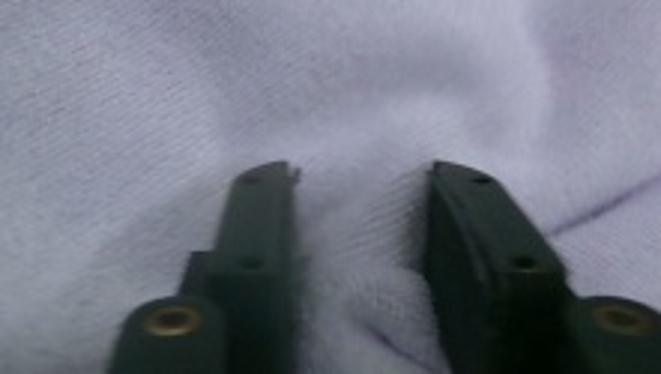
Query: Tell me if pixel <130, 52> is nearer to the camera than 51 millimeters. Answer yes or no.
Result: No
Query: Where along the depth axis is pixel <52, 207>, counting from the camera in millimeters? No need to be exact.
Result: About 95 millimeters
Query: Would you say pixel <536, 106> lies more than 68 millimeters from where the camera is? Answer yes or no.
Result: Yes
